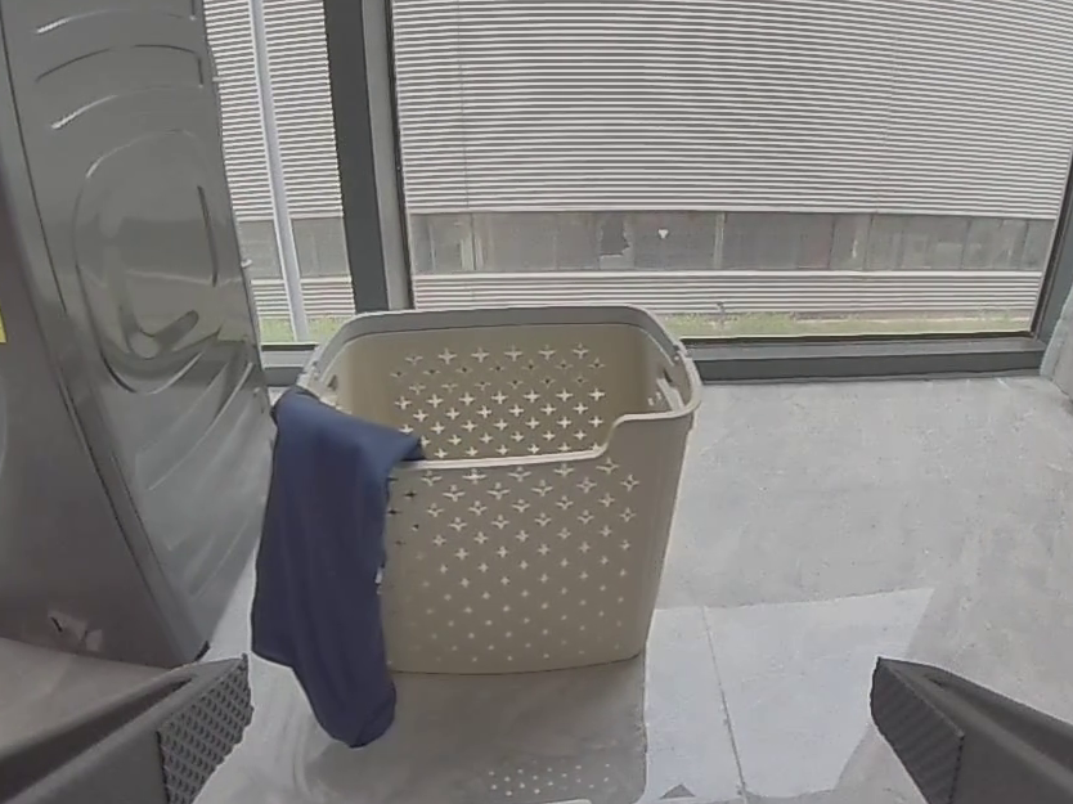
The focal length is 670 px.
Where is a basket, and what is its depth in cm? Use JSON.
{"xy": [529, 528], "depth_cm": 59.9}
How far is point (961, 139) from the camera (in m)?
1.190
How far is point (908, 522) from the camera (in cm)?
90.4
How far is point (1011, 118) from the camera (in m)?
1.165
